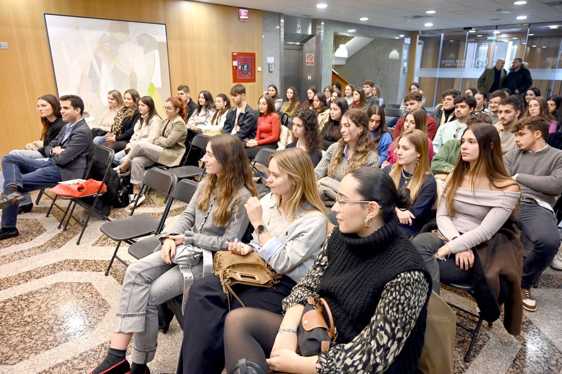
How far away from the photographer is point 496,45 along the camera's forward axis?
1232 cm

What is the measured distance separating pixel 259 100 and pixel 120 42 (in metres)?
3.96

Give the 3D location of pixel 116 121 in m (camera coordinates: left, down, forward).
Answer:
(2.73, -1.09, 5.70)

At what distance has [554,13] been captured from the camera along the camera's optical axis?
9.26 meters

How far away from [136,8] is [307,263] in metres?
7.62

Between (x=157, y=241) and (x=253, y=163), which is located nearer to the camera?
(x=157, y=241)

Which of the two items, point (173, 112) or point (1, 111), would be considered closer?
point (173, 112)

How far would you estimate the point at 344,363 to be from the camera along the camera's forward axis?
50.2 inches

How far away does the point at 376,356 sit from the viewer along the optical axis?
1231 millimetres

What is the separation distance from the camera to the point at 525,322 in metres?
2.50

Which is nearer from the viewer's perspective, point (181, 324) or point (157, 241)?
point (181, 324)

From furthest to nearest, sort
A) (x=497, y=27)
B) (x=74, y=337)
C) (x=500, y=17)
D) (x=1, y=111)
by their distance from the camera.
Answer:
(x=497, y=27)
(x=500, y=17)
(x=1, y=111)
(x=74, y=337)

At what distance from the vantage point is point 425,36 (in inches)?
548

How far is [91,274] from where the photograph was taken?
10.2ft

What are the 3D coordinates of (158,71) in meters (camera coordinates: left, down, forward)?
(2.82, -2.64, 7.88)

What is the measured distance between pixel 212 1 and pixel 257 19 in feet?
5.39

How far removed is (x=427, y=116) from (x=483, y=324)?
2.74 metres

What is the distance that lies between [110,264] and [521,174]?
11.9 ft

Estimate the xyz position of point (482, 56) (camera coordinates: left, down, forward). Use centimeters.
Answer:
(-750, -484, 1274)

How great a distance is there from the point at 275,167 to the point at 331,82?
10.6 meters

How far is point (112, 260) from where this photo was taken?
9.85ft

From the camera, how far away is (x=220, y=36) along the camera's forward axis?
877 centimetres

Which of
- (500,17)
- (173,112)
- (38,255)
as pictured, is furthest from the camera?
(500,17)
